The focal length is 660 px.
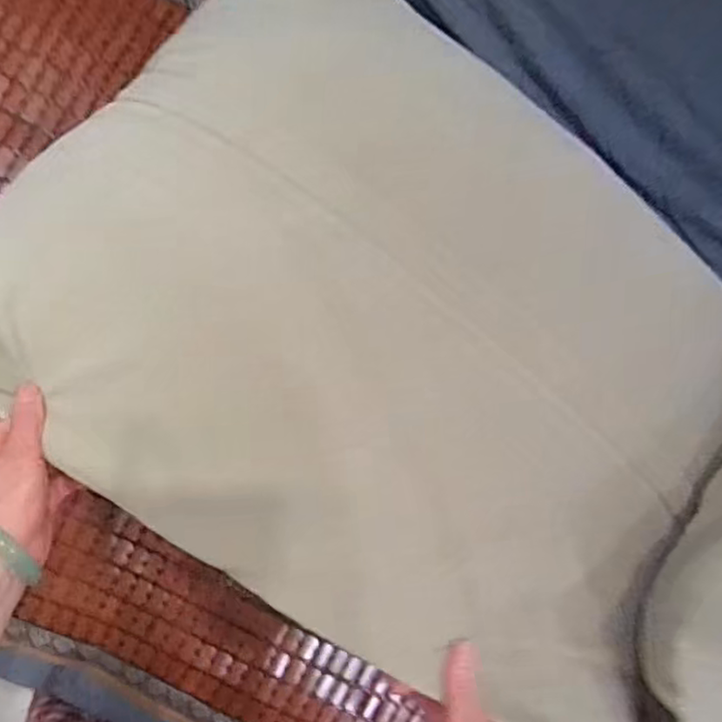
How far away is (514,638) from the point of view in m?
0.451

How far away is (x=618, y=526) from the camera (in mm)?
503

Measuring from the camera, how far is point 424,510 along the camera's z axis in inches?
17.75

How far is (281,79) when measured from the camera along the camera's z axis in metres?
0.554

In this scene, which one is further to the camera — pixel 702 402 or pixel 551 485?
pixel 702 402

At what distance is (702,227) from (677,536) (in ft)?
1.230

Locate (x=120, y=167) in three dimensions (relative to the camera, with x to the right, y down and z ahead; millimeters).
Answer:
(-177, -138, 484)

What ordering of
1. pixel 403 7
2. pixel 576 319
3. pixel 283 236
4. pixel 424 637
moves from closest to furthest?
pixel 424 637, pixel 283 236, pixel 576 319, pixel 403 7

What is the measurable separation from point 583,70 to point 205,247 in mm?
391

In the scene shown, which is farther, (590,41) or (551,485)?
(590,41)

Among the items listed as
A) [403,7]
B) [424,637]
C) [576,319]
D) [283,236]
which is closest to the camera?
[424,637]

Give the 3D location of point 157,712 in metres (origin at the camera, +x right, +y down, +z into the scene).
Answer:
(-0.218, 0.379, 0.649)

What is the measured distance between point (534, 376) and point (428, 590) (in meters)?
0.179

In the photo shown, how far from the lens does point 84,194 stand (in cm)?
46.7

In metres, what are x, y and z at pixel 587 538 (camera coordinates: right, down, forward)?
(0.160, 0.131, 0.488)

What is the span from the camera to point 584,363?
1.744 ft

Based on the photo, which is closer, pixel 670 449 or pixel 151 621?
pixel 670 449

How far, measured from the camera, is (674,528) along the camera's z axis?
520 millimetres

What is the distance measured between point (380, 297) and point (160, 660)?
0.449m

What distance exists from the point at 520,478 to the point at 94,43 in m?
0.566

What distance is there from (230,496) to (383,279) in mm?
187

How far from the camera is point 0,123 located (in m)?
0.630

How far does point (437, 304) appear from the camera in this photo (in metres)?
0.498
